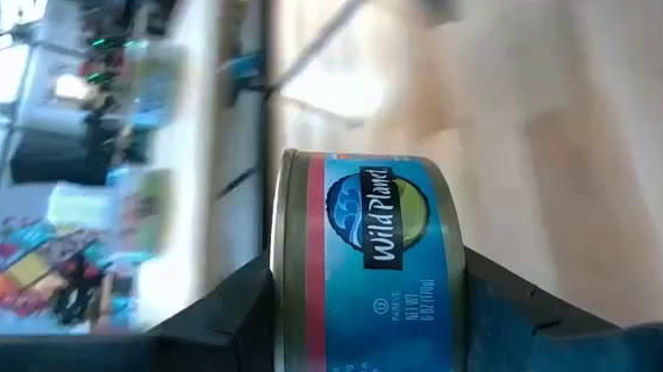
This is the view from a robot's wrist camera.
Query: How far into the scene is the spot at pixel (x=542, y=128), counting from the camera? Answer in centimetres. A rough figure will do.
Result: I'd estimate 21 cm.
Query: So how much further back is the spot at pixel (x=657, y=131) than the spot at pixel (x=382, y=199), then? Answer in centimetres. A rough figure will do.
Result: My estimate is 8 cm.
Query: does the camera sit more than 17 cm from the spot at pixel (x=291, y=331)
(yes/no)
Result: No.
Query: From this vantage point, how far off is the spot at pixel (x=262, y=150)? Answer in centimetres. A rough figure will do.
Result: Maybe 51 cm.
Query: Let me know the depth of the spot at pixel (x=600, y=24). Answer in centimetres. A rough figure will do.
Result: That's 19 cm.
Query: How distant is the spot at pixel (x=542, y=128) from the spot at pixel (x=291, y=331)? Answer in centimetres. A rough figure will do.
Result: Somewhere around 19 cm.
